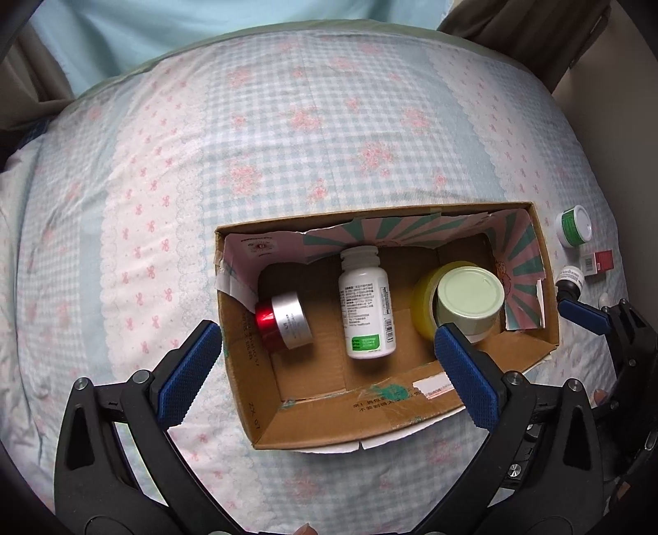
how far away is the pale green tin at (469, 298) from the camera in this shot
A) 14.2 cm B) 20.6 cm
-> B) 20.6 cm
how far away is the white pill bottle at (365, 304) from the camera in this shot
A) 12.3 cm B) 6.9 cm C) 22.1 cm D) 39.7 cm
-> C) 22.1 cm
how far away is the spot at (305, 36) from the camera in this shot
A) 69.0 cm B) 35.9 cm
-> B) 35.9 cm
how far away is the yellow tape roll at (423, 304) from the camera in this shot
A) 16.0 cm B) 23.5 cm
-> B) 23.5 cm
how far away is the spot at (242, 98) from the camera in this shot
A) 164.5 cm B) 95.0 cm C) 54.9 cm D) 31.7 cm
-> D) 31.7 cm
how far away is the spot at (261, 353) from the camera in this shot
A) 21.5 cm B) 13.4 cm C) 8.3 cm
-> A) 21.5 cm
